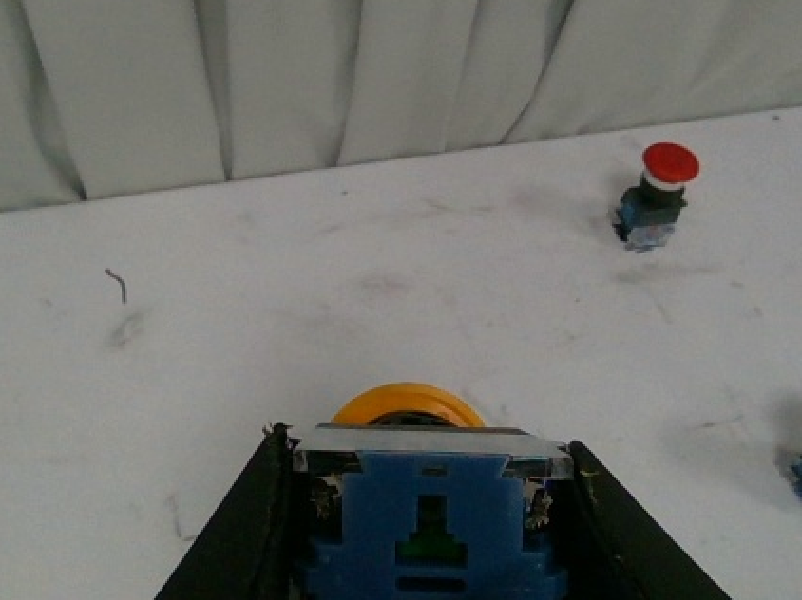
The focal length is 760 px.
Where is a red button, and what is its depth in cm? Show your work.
Pixel: (669, 162)
Edge pixels: (645, 163), (698, 163)
Span in pixels = 698 - 645 = 53 px
Actual span ≈ 3.6 cm
Distance = focal length · actual span / span in pixels = 760 · 3.6 / 53 = 51.6 cm
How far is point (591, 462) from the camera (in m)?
0.092
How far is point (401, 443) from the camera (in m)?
0.086
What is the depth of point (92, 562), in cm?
39.7
